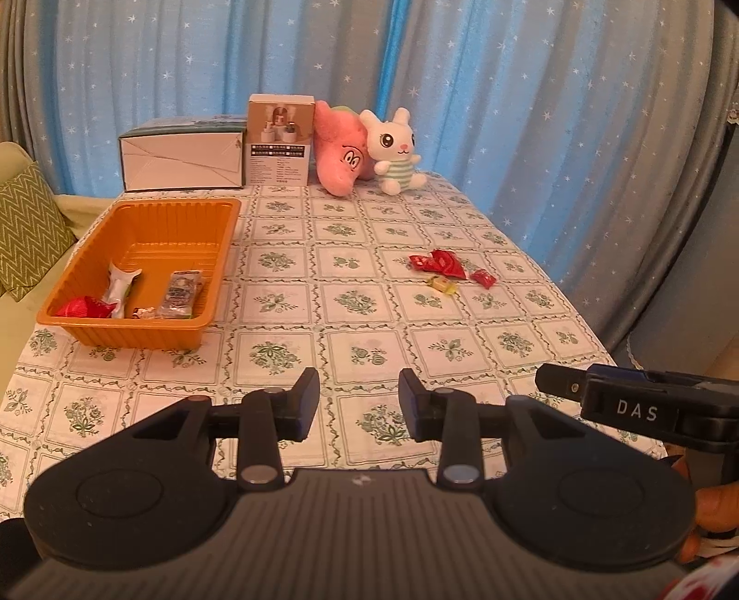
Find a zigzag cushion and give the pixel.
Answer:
(23, 230)

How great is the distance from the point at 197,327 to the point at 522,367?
0.366 metres

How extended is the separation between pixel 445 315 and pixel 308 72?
765 millimetres

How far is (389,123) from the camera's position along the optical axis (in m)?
0.667

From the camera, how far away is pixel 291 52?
759 mm

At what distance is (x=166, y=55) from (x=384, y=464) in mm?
1127

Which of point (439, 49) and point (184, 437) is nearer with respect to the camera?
point (184, 437)

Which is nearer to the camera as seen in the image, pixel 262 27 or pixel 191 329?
pixel 191 329

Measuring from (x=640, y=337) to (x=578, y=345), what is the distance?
1.001m

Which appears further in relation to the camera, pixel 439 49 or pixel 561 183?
pixel 561 183

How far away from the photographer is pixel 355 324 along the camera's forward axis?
0.409 meters

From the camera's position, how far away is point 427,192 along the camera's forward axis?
781 mm

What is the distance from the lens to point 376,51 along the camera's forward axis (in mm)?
700

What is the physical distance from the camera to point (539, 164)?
88.3 centimetres

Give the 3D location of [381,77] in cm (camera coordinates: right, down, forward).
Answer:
(5.3, -55.0, 76.5)

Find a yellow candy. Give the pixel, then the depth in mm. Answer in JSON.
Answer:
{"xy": [443, 284], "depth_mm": 482}

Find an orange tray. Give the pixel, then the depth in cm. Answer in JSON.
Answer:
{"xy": [230, 216], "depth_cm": 44.2}

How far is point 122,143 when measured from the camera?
527mm

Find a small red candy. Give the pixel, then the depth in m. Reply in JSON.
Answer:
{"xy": [483, 278], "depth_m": 0.508}

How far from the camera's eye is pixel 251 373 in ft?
1.088

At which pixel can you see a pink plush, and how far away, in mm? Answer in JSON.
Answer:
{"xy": [342, 153], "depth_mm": 679}

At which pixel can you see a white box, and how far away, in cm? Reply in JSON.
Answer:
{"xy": [183, 156], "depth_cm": 58.5}

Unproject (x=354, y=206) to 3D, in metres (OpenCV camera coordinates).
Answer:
(-0.011, -0.166, 0.654)
